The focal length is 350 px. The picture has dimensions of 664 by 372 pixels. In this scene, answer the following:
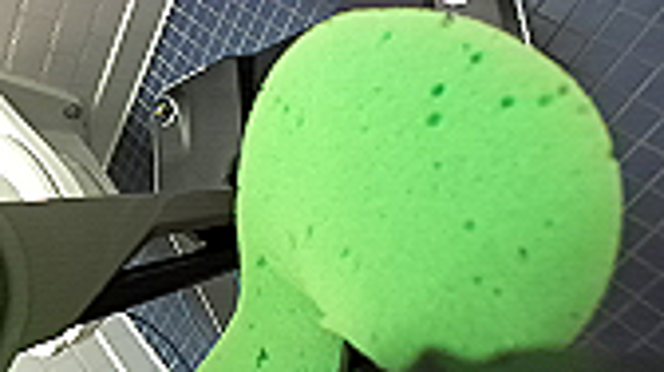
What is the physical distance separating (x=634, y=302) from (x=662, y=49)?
16.43 inches

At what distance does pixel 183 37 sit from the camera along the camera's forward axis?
3.334 feet

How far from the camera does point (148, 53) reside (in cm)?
110.2

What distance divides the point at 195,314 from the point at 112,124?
27.30 inches

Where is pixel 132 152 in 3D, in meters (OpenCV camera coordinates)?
(-0.641, -0.124, 1.160)

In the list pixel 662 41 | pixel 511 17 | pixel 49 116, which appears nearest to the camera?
pixel 511 17

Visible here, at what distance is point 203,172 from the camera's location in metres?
0.612

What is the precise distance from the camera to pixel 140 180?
115.3 cm

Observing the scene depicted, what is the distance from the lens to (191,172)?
62.9 cm

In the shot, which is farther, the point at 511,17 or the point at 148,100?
the point at 148,100

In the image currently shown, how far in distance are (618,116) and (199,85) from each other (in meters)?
0.730

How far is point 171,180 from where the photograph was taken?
654 mm

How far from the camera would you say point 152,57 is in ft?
3.557

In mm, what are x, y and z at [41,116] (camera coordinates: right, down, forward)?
(-826, -213, 1007)

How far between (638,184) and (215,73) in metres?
0.746

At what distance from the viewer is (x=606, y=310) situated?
600 mm

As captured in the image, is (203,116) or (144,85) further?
(144,85)
